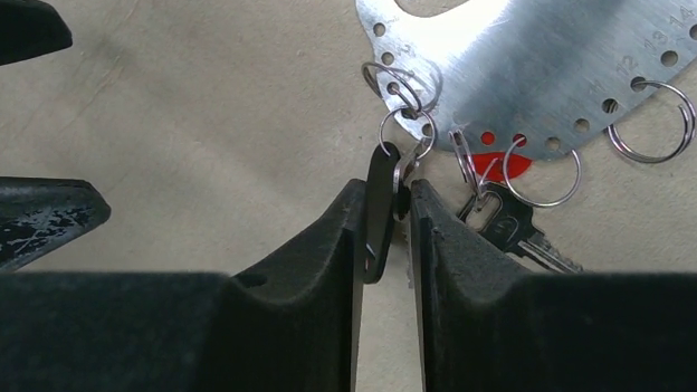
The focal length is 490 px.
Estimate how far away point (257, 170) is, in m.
0.18
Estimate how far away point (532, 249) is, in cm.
15.6
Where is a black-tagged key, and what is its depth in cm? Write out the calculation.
Location: (382, 200)
Edge pixels: (372, 283), (388, 142)
Size in pixels = √((388 - 372)² + (283 - 142)²) = 142 px
True size ≈ 4.6 cm
Depth = focal length · true size / size in pixels = 490 · 4.6 / 142 = 15.9 cm
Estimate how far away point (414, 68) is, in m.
0.16
